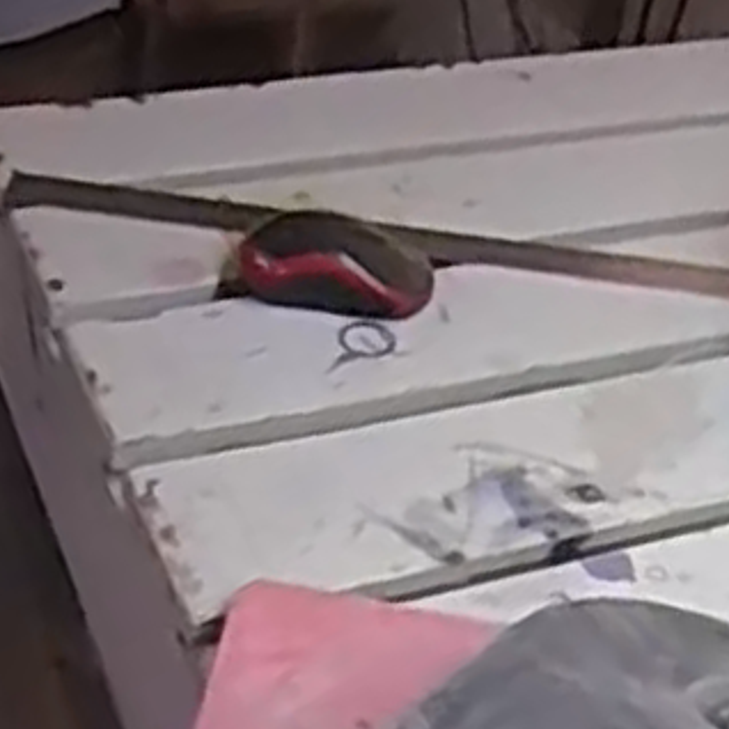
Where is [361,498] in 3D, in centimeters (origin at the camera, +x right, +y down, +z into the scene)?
(-0.2, 5.5, 64.5)

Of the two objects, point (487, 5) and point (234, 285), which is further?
point (487, 5)

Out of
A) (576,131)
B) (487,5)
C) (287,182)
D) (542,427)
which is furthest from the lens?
(487,5)

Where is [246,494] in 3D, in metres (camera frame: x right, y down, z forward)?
(-0.049, 0.053, 0.641)

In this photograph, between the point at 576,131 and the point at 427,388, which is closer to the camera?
the point at 427,388

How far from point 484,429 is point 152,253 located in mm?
194

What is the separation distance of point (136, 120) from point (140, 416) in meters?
0.277

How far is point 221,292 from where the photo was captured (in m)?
0.747

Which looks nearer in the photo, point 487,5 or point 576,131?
point 576,131

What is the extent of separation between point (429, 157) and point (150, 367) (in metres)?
0.243

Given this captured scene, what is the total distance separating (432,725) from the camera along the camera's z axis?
435 millimetres

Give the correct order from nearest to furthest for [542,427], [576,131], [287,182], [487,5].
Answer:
[542,427], [287,182], [576,131], [487,5]

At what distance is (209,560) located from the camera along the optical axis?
2.000 feet

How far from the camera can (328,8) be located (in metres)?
1.705

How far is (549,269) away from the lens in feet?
2.651

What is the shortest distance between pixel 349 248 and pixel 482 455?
137 mm

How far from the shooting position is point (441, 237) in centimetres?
81.4

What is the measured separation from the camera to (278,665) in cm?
55.7

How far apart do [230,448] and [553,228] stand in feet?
0.857

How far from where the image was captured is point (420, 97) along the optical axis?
37.16 inches

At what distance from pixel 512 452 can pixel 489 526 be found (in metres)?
0.047

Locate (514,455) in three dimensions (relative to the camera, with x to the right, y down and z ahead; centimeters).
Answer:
(6.5, 3.9, 68.0)

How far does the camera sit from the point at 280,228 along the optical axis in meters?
0.752
